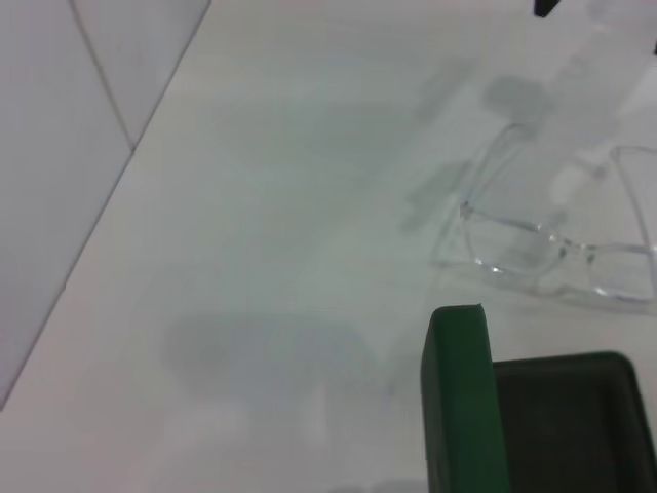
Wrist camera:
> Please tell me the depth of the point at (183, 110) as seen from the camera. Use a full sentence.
The estimated depth of the point at (183, 110) from the camera is 54.8cm.
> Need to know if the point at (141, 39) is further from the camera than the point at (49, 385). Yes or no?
Yes
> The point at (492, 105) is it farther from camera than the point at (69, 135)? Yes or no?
Yes
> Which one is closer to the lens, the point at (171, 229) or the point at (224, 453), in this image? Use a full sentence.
Between the point at (171, 229) and the point at (224, 453), the one more in the foreground is the point at (224, 453).
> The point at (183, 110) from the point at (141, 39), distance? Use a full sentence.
The straight-line distance between the point at (183, 110) and the point at (141, 39) is 6.7cm.
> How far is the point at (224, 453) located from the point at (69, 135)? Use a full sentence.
The 3D distance between the point at (224, 453) and the point at (69, 135) comes to 23.4cm.
